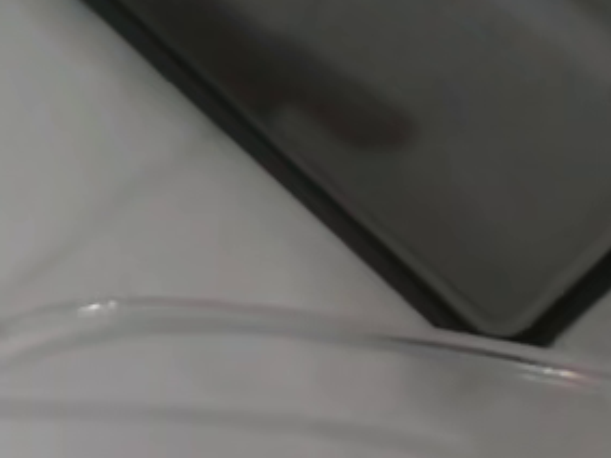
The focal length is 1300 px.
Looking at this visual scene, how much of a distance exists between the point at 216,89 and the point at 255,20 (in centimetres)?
1.8

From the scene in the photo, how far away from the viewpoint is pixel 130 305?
0.792 feet

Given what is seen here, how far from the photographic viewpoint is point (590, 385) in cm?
22.4

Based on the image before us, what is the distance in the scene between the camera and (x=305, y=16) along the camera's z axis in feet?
0.86

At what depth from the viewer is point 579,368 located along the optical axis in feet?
0.74

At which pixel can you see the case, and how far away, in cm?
(406,46), 25.5 cm

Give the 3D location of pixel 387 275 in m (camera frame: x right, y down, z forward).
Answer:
(0.015, 0.008, 0.237)

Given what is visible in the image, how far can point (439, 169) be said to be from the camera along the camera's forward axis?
242mm

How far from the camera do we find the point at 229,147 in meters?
0.26

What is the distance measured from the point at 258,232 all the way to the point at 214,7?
50 mm

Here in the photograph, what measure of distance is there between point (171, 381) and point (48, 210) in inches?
1.75

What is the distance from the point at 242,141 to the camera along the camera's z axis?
253 millimetres

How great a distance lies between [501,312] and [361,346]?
2.5cm

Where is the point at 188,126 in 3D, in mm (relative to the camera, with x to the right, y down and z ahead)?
(-23, -20, 258)

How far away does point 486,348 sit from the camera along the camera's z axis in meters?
0.23
